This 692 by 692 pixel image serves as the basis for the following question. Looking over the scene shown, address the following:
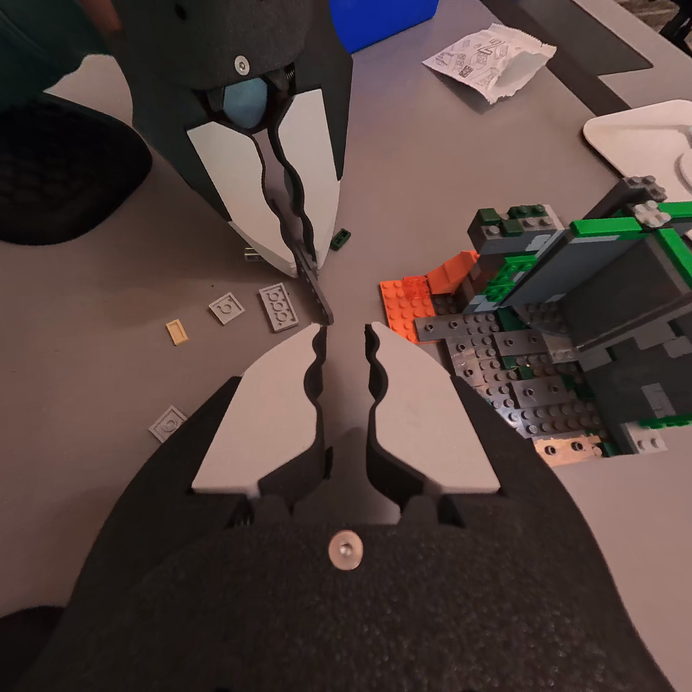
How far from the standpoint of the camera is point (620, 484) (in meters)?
0.160

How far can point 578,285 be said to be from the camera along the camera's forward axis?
176 mm

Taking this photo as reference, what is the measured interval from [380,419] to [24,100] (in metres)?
0.314

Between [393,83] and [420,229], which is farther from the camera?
[393,83]

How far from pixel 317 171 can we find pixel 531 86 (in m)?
0.323

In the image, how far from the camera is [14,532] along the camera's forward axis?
0.137 metres

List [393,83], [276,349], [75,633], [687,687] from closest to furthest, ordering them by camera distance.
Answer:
[75,633] → [276,349] → [687,687] → [393,83]

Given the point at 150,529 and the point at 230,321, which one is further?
the point at 230,321

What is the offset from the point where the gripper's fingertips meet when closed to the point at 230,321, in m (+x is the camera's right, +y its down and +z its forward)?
(-0.074, -0.007, 0.041)

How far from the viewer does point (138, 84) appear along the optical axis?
11.4 centimetres

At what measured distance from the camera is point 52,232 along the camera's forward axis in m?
0.194

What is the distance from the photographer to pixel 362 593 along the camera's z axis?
0.146 ft

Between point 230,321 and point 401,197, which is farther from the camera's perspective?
point 401,197

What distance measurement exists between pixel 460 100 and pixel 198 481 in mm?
391

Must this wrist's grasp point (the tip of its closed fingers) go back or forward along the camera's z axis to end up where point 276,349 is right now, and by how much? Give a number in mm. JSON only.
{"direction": "back", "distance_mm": 36}

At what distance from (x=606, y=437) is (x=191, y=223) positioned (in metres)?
0.302

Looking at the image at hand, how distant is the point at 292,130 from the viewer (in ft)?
0.463

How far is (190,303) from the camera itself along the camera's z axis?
18.9 cm

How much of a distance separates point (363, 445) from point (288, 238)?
146 millimetres

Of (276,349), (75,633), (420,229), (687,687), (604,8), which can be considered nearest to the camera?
(75,633)

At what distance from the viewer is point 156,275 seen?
0.642 feet

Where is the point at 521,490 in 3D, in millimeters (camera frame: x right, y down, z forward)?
(38, 31, 62)

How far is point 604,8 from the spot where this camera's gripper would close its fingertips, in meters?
0.627

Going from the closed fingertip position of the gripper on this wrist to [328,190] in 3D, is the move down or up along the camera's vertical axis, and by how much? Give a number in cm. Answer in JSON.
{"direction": "up", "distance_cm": 7.9}

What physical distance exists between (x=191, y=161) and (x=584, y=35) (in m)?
0.527

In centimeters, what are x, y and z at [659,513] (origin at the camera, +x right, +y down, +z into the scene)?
(16.8, 9.0, 15.5)

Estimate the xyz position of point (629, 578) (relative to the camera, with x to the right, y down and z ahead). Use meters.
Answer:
(0.139, 0.115, 0.143)
